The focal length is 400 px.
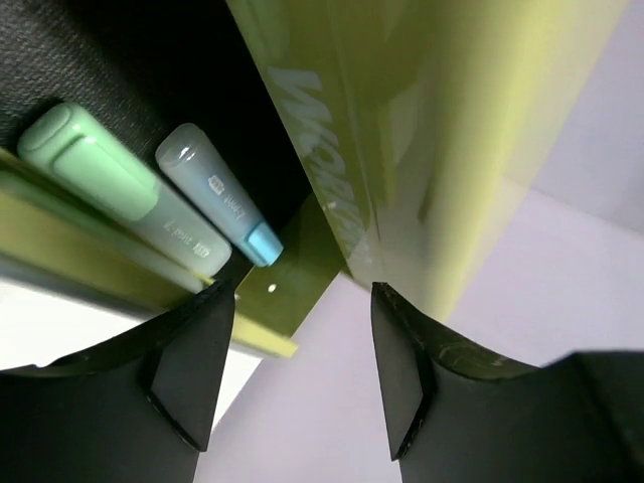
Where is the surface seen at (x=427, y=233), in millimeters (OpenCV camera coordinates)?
(36, -4, 126)

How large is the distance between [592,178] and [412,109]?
590 mm

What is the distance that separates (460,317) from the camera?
0.602 m

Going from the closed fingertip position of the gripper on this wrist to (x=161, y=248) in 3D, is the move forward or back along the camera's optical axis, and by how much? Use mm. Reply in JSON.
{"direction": "forward", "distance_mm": 25}

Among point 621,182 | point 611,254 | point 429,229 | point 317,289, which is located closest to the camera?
point 429,229

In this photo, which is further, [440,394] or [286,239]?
[286,239]

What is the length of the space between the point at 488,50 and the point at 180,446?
10.3 centimetres

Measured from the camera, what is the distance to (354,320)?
2.087ft

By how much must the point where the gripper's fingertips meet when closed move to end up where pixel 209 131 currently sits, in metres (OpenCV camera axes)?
(-0.043, -0.070, 0.034)

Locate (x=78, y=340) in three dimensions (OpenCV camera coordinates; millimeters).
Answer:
(-174, 70, 289)

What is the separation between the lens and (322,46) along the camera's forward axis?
0.254 feet

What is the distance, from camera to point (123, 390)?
65 millimetres

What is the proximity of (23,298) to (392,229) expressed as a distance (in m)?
0.230

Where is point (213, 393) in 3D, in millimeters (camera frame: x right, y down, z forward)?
(-31, 46, 123)

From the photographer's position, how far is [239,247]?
0.747 ft

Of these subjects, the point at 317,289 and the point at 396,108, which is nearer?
the point at 396,108

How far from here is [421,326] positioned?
9.7 centimetres

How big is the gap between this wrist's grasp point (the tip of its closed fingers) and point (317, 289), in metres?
0.116

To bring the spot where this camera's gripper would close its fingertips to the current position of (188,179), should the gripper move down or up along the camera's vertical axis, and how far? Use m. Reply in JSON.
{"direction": "up", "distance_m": 0.045}

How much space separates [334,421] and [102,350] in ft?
1.866

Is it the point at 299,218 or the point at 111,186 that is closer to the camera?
the point at 111,186

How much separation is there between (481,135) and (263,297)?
8.09 inches

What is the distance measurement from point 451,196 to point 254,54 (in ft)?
0.198

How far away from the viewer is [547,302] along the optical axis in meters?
0.580

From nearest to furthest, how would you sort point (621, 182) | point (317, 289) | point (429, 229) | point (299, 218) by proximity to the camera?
point (429, 229)
point (317, 289)
point (299, 218)
point (621, 182)

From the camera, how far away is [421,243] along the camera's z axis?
0.446ft

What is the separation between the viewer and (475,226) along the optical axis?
0.120 meters
